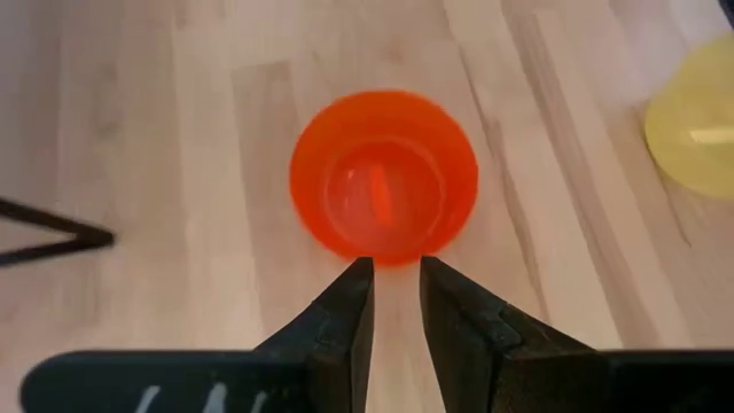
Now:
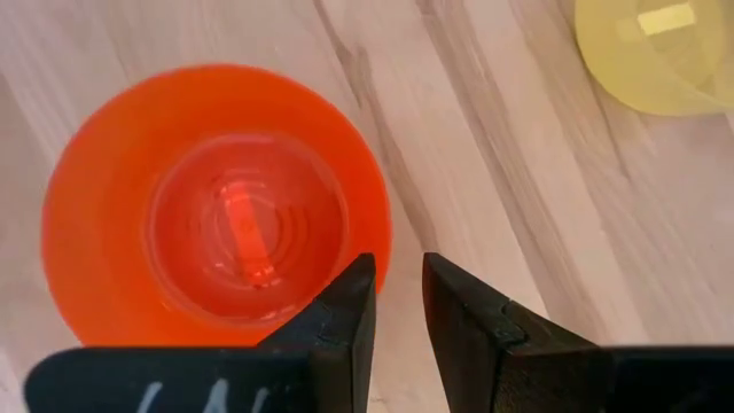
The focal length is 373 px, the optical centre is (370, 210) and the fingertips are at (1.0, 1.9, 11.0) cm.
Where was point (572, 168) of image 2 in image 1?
[640, 225]
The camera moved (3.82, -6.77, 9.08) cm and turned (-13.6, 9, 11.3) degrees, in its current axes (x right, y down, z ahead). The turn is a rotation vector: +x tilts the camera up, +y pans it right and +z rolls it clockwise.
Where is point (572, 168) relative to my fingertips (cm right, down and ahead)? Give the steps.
Same point in image 1: (640, 225)
Lens distortion: small
Corrected for the turn = (640, 225) rotated by (13.6, -9, -11.3) degrees = (556, 94)
Disparity in y = 94 - 168 = -74 px
Pixels from centre = 94 - 210 = -116 px
Depth = (focal length · move down - pixels from centre · move ahead) / disparity = (373 · (-6.77) - (-116) · 9.08) / (-74) = (-2525.21 - (-1053.28)) / (-74) = -1471.93 / (-74) = 19.9 cm
Right of the camera ≈ 10.9 cm
Down from the camera ≈ -2.3 cm
Offset = (right, down, depth) - fingertips = (10.9, -2.3, 19.9) - (1.0, 1.9, 11.0) = (9.9, -4.2, 8.9) cm
Would the fingertips close on that exact spot? no
